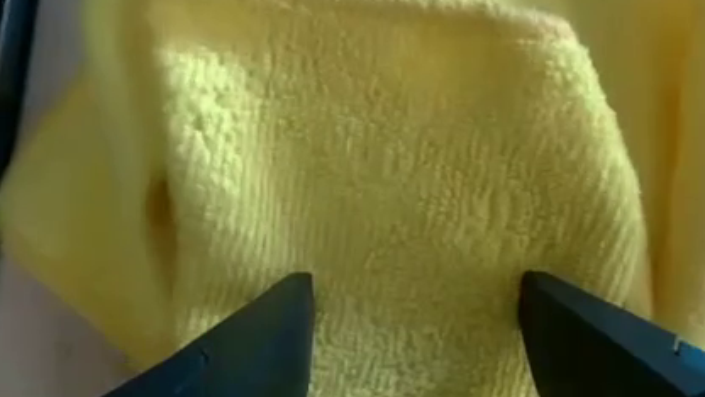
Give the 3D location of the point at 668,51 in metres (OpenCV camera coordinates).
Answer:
(0.062, -0.029, 0.105)

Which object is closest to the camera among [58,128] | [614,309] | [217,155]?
[614,309]

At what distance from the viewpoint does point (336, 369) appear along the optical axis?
10.2cm

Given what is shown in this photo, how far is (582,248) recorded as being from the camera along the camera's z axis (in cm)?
9.8

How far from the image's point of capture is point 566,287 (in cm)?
9.5

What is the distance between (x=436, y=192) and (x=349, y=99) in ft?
0.080

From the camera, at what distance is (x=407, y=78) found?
0.105 m

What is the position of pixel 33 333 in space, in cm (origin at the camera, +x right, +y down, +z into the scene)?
(-8.3, 3.5, 14.6)

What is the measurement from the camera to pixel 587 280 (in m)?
0.098

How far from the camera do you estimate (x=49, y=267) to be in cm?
13.7

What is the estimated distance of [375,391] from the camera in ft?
0.333

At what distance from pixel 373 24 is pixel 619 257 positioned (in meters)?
0.063

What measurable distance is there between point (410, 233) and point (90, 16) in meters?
0.077

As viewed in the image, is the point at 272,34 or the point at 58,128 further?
the point at 58,128

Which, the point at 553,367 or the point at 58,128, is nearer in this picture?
the point at 553,367

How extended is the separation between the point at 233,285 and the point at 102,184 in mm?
50

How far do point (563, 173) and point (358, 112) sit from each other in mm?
40

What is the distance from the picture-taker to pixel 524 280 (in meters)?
0.102

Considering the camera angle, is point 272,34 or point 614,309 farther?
point 272,34

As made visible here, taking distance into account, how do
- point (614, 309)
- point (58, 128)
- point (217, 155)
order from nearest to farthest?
point (614, 309), point (217, 155), point (58, 128)

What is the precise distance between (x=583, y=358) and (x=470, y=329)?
1.01 inches

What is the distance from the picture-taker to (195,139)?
104 mm

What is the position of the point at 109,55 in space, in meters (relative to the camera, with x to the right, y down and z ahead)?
(-0.047, -0.028, 0.109)
